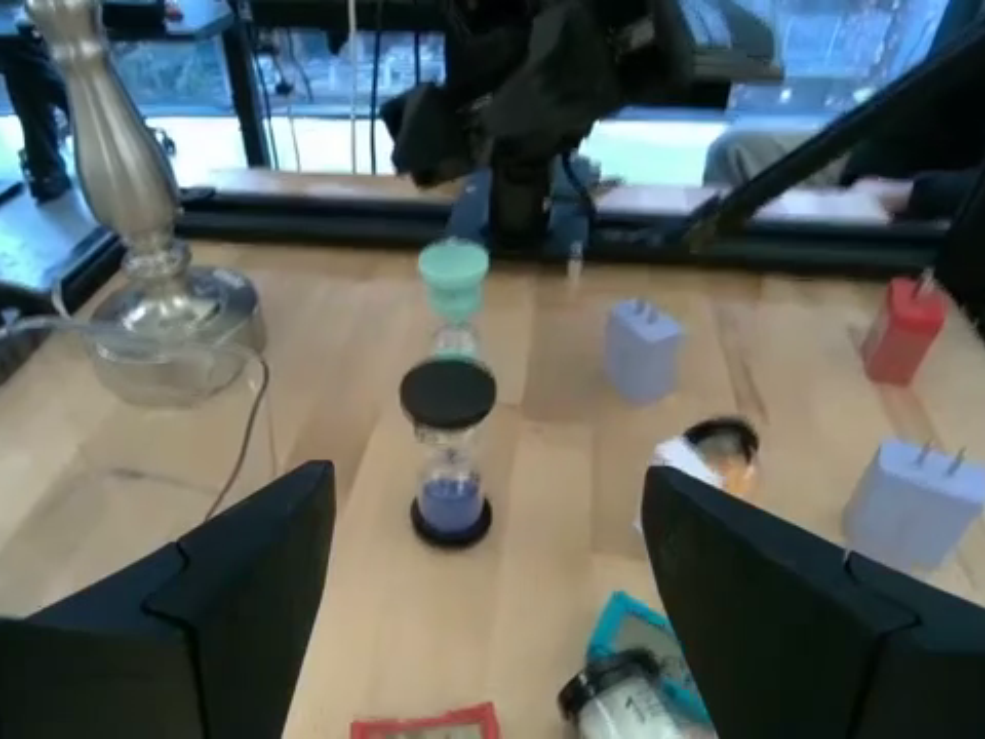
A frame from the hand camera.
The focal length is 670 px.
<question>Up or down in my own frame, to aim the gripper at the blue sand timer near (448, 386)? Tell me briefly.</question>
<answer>It's down in the gripper's frame.</answer>
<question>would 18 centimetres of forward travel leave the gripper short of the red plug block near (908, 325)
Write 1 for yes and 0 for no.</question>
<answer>1</answer>
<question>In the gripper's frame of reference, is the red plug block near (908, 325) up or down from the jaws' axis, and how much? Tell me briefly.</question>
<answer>It's 5.9 centimetres down.</answer>
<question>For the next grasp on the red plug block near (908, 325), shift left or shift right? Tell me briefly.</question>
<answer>Right, no doubt.</answer>
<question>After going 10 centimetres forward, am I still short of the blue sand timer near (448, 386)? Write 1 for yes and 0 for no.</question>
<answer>1</answer>
